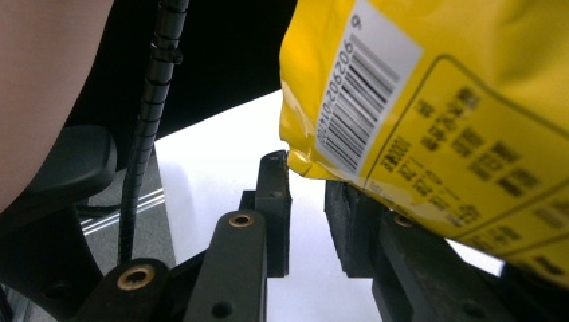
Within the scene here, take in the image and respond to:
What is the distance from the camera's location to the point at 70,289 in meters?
0.303

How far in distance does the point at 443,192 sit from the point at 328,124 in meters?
0.032

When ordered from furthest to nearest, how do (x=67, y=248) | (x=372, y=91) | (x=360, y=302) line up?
(x=67, y=248), (x=360, y=302), (x=372, y=91)

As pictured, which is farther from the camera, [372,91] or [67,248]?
[67,248]

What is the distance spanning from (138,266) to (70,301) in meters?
0.342

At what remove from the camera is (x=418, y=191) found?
60 millimetres

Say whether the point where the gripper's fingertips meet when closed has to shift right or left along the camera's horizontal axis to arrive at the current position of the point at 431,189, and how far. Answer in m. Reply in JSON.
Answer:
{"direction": "right", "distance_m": 0.023}

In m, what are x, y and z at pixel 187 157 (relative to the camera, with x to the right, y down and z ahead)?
(-0.111, -0.004, 0.335)

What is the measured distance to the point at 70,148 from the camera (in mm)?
235

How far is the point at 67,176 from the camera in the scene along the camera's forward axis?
0.210 meters

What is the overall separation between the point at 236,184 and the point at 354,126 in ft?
0.787

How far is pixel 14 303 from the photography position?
1.104 meters

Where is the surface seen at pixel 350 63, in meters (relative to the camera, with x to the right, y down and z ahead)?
(0.013, -0.019, 0.058)

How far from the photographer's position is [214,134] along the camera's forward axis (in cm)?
35.2

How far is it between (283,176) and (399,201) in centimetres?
3.7

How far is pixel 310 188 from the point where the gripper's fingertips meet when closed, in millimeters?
164

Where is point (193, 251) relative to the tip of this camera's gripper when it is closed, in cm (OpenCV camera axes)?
(-8.7, 7.2, 13.9)

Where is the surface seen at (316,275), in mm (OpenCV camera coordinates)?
(24, 86, 218)

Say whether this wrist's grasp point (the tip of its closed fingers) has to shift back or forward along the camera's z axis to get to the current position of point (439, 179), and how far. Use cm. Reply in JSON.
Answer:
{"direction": "back", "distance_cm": 4.7}

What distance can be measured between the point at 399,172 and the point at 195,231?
9.39 inches

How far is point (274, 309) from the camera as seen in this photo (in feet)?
0.680

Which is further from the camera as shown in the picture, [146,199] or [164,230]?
[146,199]

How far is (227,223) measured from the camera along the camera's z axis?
0.072 meters

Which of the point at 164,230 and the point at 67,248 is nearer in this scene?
the point at 67,248

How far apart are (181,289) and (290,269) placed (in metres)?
0.174

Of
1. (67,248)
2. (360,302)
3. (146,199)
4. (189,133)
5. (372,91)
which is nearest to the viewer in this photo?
(372,91)

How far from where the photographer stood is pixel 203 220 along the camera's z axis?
0.273m
